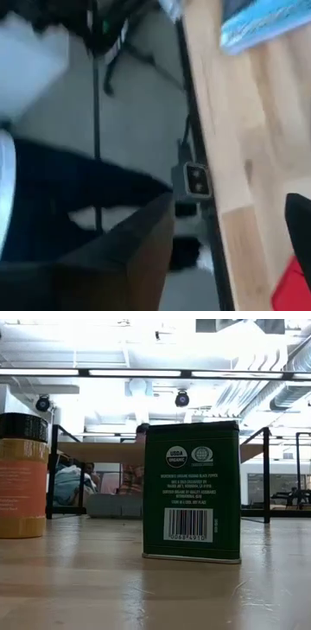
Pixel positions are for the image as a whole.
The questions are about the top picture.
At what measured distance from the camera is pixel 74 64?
278.4cm

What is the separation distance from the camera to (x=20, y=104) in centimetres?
310.5

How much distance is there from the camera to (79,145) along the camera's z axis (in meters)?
2.359

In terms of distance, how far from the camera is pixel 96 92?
235.3cm

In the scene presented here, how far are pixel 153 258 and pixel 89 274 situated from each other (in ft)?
0.113

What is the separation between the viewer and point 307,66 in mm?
305

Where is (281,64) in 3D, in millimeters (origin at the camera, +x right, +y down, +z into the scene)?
(159, -116, 331)

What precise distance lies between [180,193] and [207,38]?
0.260m

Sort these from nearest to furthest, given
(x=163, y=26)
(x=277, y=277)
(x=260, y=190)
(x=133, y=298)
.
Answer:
(x=133, y=298) < (x=277, y=277) < (x=260, y=190) < (x=163, y=26)

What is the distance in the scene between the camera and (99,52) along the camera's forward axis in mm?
738

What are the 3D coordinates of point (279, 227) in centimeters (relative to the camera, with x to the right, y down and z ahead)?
(13.8, 8.1, 29.3)

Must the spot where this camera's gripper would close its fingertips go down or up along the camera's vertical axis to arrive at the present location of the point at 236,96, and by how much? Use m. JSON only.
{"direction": "up", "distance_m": 0.101}

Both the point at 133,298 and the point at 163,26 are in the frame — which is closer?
the point at 133,298

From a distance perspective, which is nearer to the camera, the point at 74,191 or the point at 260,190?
the point at 260,190

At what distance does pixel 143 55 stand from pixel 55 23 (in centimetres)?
136.1

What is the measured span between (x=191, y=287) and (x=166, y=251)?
1.308 meters

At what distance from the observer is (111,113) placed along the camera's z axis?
2109 millimetres

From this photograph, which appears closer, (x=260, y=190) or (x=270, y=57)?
(x=260, y=190)

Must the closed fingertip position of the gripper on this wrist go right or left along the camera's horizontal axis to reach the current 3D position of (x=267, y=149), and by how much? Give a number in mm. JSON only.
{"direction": "right", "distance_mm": 106}

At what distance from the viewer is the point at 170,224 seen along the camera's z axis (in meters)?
0.097

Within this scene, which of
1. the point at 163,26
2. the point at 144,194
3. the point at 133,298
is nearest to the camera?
the point at 133,298

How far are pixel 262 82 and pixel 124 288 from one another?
345 millimetres

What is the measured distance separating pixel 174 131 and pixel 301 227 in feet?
4.915

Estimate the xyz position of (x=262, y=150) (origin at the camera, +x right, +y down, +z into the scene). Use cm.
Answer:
(13.1, -0.6, 32.8)

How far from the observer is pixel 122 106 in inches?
79.64

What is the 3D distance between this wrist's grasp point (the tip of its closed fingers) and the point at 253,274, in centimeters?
24.5

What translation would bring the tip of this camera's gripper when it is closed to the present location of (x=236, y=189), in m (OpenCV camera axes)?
(0.073, 0.024, 0.239)
